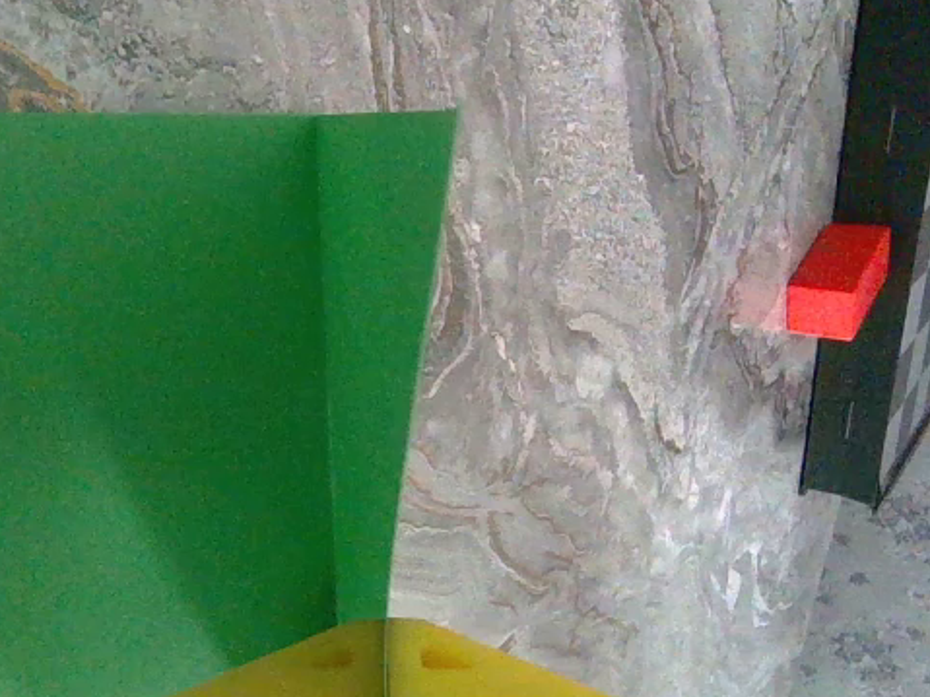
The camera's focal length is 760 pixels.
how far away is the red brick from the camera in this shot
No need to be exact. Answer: 14 inches
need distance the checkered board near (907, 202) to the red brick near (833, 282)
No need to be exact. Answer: 3 inches
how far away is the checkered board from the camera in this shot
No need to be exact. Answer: 15 inches
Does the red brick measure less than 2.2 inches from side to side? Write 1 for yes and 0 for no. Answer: 1
